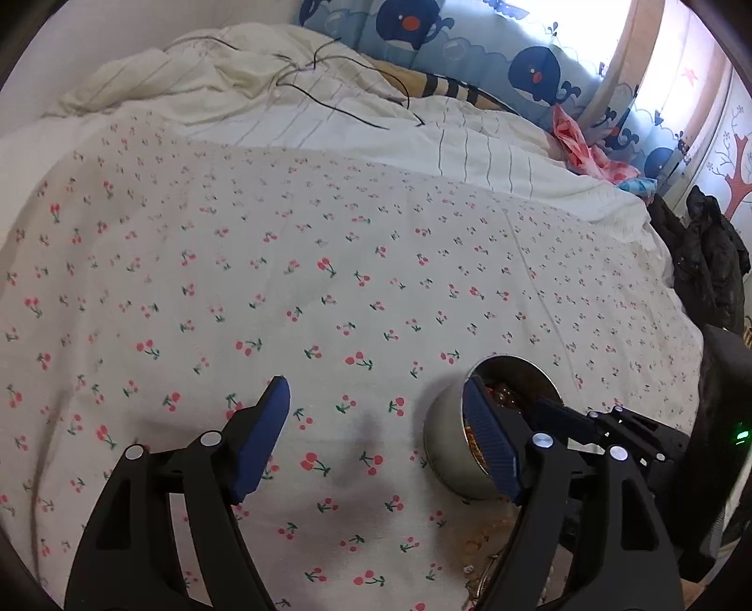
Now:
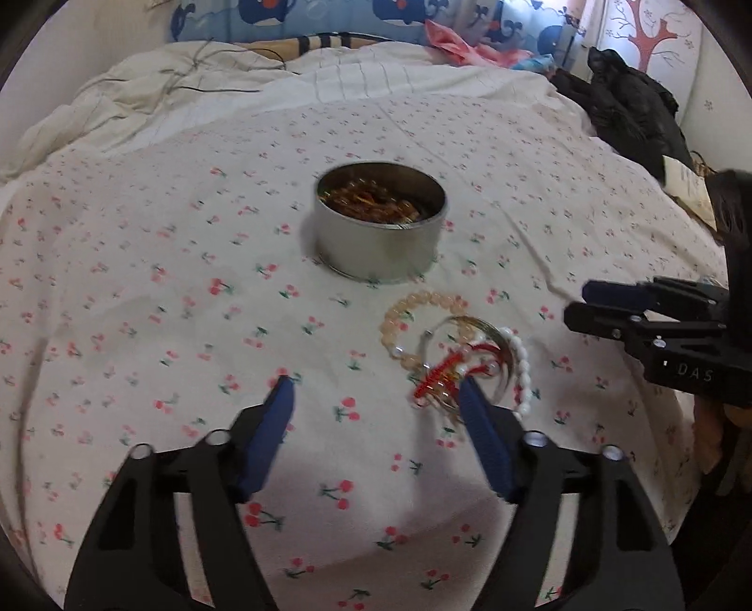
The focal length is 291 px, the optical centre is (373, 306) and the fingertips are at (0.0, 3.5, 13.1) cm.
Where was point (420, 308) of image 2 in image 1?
[495, 536]
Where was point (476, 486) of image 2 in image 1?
out of view
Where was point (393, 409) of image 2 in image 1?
out of view
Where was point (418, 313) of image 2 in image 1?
[492, 538]
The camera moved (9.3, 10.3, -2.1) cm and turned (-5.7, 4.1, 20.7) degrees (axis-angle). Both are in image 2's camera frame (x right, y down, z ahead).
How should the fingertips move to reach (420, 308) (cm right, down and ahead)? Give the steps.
Same point in image 1: (495, 536)
Lens distortion: too large to triangulate
Depth by eye: about 18.9 cm
Right of the camera = (x - centre x) * depth / focal length = (420 - 373) * 18.9 / 291 = 3.1 cm
Down from the camera = (y - centre y) * depth / focal length = (308 - 306) * 18.9 / 291 = 0.1 cm
Offset = (right, down, depth) - fingertips = (3.1, 0.1, 18.9) - (0.0, 3.5, 13.1) = (3.1, -3.4, 5.8) cm
Between the fingers? no
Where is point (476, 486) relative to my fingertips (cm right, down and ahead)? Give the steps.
Same point in image 1: out of view, so can't triangulate
Depth by eye: about 11.2 cm
Right of the camera: about 4.9 cm
Down from the camera: about 8.5 cm
Offset = (right, down, depth) - fingertips = (4.9, 8.5, 11.2) - (0.0, 3.5, 13.1) = (4.9, 5.0, -1.9) cm
Between the fingers? no
